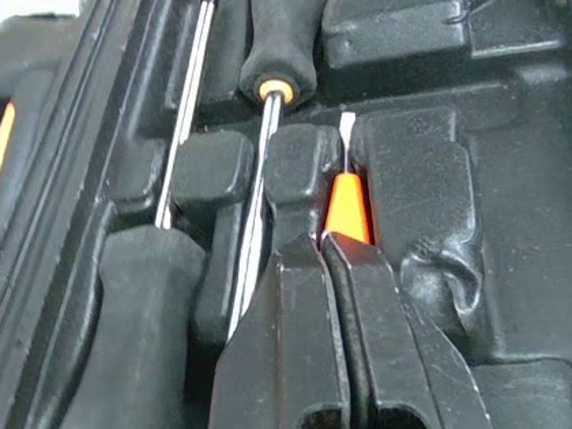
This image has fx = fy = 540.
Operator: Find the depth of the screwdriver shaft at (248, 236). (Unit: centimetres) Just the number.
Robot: 11.6
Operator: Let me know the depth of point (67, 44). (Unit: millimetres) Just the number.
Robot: 167
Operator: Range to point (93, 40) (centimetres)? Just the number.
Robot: 15.7
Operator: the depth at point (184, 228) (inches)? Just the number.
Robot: 4.9
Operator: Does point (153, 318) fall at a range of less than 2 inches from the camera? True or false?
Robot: False.
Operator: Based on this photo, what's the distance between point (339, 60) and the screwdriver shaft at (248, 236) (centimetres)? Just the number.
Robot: 5.3
